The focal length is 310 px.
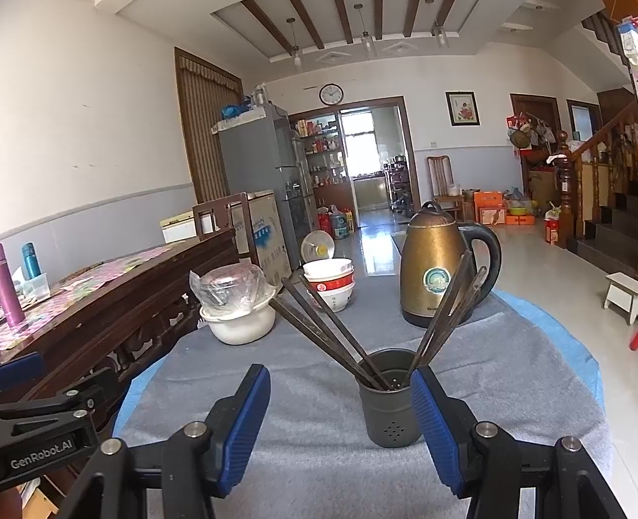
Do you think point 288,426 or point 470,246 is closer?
point 288,426

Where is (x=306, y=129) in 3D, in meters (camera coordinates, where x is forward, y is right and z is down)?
(4.508, -0.214, -2.058)

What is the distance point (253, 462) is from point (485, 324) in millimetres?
467

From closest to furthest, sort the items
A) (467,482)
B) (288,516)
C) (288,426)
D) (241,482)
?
(467,482) < (288,516) < (241,482) < (288,426)

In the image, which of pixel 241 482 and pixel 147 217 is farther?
pixel 147 217

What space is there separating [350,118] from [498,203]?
257.6 centimetres

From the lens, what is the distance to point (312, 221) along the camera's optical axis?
3952mm

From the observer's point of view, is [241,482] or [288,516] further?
[241,482]

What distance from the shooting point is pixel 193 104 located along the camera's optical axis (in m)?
2.53

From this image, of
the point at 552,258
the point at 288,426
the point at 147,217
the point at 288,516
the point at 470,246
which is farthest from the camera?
the point at 552,258

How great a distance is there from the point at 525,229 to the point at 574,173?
1.23m

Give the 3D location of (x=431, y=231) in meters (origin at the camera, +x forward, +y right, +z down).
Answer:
(0.520, 0.200, -0.054)

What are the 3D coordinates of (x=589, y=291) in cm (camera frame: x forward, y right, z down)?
(150.5, 190.1, 16.7)

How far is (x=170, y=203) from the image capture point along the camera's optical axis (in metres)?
2.16

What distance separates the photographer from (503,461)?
0.189 feet

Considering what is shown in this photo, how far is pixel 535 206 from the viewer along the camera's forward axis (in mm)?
3658

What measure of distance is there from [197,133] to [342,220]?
2.39 metres

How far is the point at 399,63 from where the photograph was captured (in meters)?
3.87

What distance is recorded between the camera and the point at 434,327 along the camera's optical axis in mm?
282

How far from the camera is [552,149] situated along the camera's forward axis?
372.2 cm

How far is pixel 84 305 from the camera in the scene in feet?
1.53

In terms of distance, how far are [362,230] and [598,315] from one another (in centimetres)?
358.4

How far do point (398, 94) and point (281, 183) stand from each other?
259.9 centimetres
